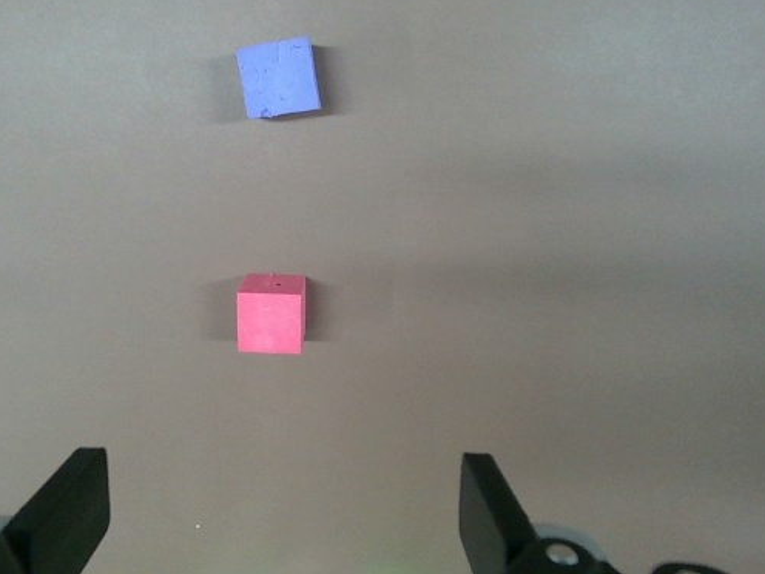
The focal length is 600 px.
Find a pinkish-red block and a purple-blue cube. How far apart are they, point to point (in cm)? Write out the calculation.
Pinkish-red block: pixel (272, 300), depth ≈ 54.9 cm
Purple-blue cube: pixel (278, 76), depth ≈ 50.2 cm
Offset across the image ≈ 19.1 cm
Depth offset = 54.9 - 50.2 = 4.7 cm
Distance = sqrt(offset across the image^2 + depth offset^2) = sqrt(19.1^2 + 4.7^2) = 19.7 cm
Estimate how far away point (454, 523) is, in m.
0.67
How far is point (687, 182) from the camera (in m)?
0.57
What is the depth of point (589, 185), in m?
0.57
